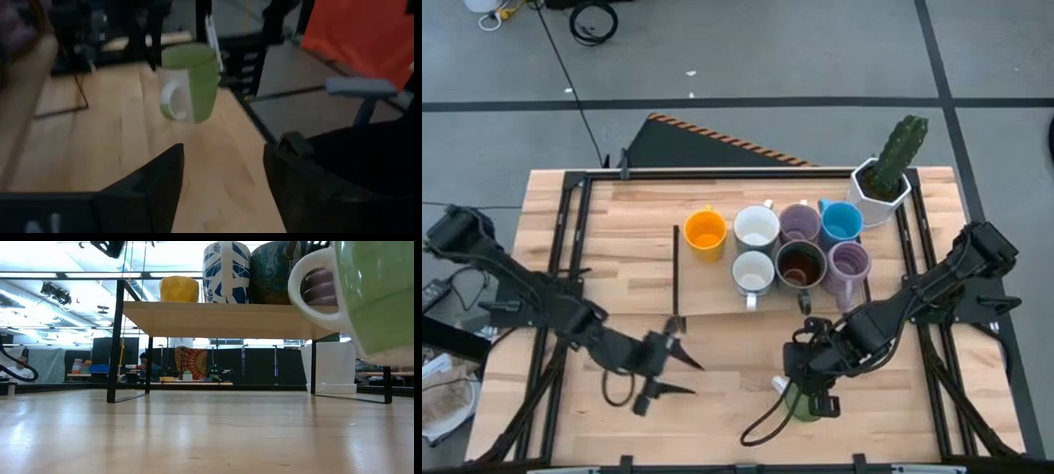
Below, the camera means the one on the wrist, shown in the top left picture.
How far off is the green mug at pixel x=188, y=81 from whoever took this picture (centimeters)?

It's roughly 27.1 cm from the lens.

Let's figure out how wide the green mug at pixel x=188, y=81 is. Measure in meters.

Looks like 0.086 m.

